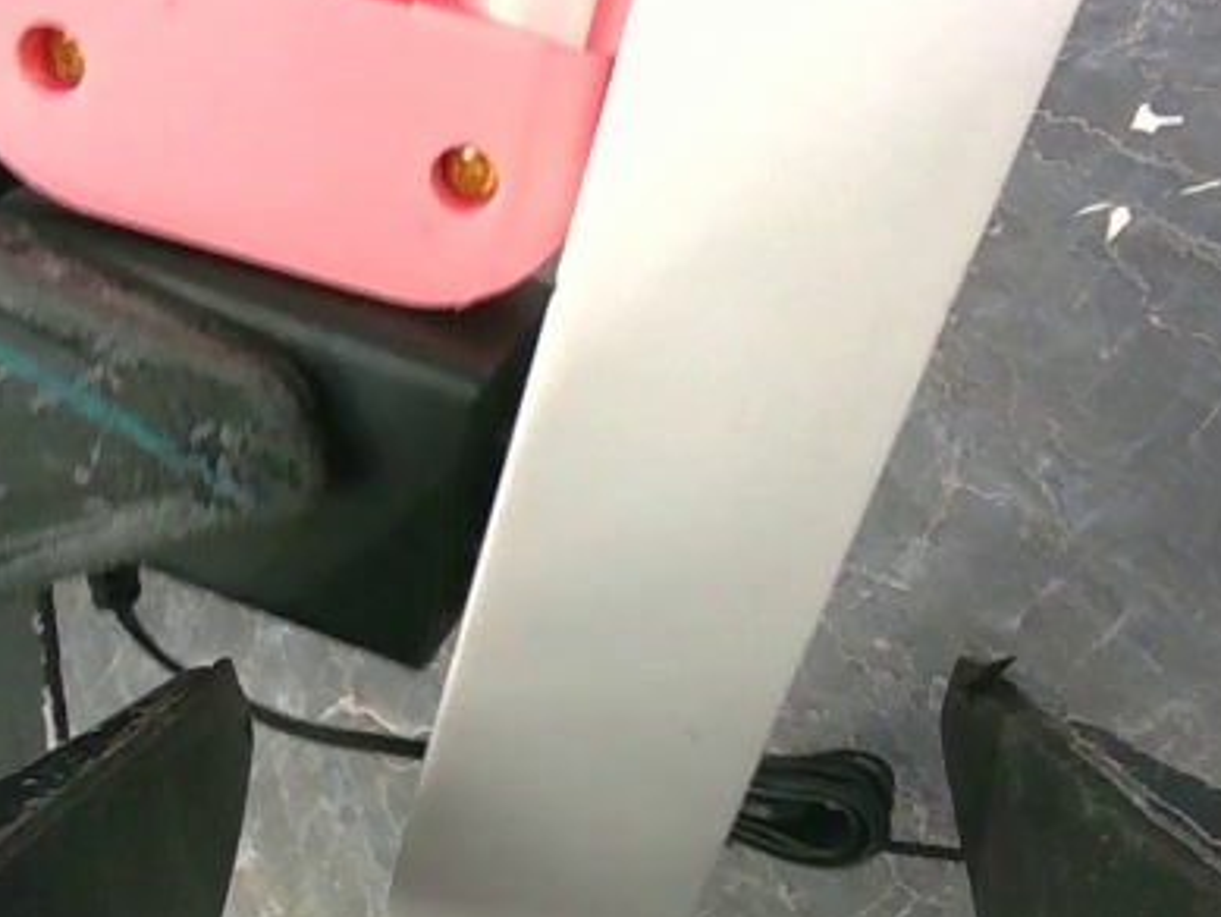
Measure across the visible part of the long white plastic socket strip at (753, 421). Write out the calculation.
True size ≈ 2.9 cm
Edges: (545, 334), (878, 473)
Apparent size = sqrt((878 - 545)^2 + (473 - 334)^2) = 361 px
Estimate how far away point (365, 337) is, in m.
0.12
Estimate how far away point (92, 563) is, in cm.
12.4
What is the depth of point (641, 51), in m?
0.10
